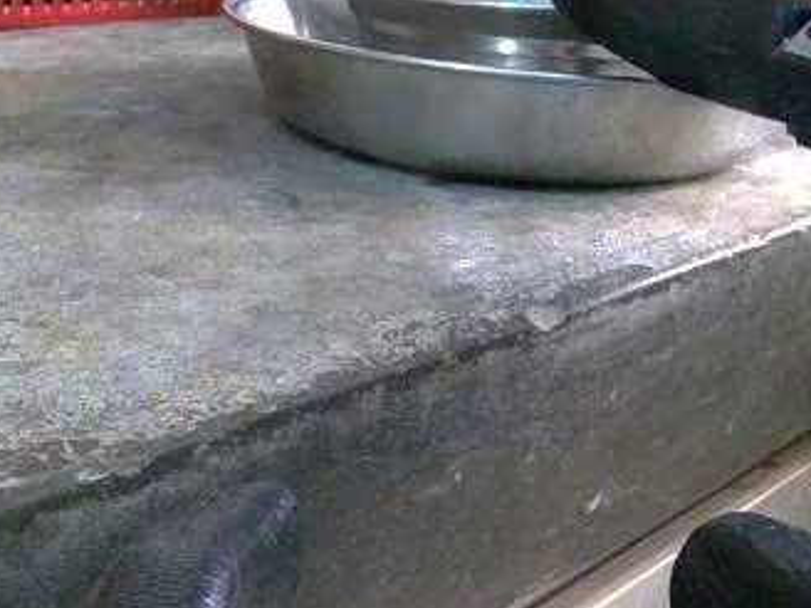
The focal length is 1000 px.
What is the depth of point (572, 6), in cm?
25.2
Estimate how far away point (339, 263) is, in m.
0.22
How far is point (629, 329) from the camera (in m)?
0.22
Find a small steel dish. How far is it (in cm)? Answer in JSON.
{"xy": [428, 114], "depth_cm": 26.0}
